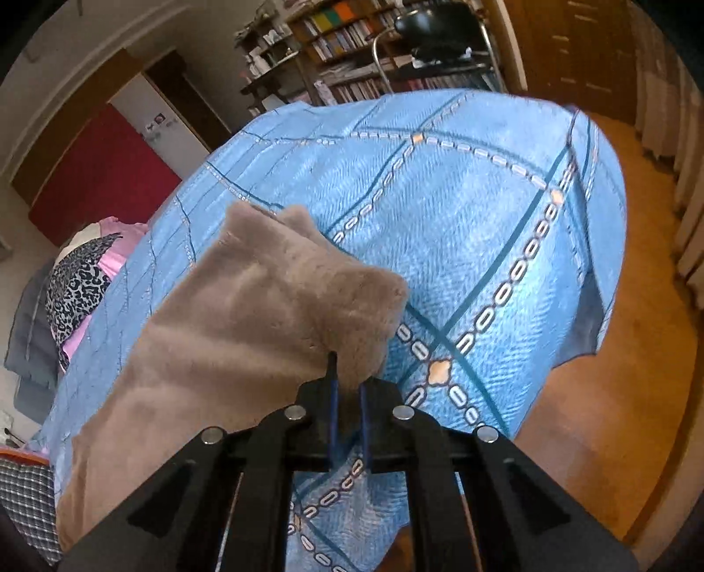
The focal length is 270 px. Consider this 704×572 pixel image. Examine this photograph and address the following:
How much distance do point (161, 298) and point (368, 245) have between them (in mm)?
367

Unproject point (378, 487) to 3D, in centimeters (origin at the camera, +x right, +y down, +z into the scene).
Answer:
(1.3, 8.3, 9.3)

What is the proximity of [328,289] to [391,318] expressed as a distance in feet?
0.097

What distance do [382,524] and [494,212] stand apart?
6.59 inches

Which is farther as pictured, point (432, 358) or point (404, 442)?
point (432, 358)

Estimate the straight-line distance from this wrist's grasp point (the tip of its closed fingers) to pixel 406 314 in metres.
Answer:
0.038

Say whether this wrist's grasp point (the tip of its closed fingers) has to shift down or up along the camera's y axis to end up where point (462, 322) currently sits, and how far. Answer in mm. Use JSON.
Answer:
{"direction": "up", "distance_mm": 22}

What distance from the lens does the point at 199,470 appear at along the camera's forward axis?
4.9 centimetres

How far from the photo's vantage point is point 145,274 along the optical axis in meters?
0.495

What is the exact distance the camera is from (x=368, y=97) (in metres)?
1.864

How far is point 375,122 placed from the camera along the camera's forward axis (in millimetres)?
260

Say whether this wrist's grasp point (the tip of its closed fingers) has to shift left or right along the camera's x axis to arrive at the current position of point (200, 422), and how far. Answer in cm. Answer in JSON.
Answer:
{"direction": "left", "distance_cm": 8.4}

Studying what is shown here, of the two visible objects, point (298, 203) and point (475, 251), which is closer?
point (475, 251)

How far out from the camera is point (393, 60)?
1331 millimetres

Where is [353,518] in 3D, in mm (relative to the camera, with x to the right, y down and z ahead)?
(2, 101, 91)

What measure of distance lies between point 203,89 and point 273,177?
4961 mm

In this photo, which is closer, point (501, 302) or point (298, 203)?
point (501, 302)

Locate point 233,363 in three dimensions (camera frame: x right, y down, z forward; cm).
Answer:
(-6.5, 4.1, 14.2)

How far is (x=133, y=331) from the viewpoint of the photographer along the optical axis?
37.5 centimetres

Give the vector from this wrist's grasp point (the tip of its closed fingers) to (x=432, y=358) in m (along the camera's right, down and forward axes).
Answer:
(0.037, -0.006, -0.012)

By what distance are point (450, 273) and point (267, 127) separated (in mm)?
655

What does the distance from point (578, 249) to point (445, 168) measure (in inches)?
4.07

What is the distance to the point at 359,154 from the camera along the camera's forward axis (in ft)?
0.758

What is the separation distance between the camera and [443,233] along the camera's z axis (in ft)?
0.474

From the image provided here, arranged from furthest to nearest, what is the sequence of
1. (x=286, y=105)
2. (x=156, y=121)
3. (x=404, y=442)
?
(x=156, y=121) > (x=286, y=105) > (x=404, y=442)

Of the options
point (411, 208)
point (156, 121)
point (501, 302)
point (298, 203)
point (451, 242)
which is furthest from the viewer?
point (156, 121)

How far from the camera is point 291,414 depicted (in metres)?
0.074
